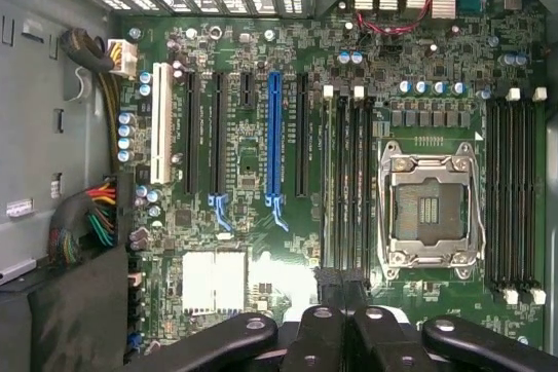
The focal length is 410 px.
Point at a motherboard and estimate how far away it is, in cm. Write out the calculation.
Location: (298, 146)
Edge pixels: (134, 176), (543, 173)
Size in pixels = √((543 - 134)² + (176 - 173)²) = 409 px
Physical size ≈ 30.7 cm
Depth = focal length × physical size / size in pixels = 410 × 30.7 / 409 = 30.8 cm
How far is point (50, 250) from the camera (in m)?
0.227
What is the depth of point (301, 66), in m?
0.305
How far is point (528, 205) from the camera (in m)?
0.305
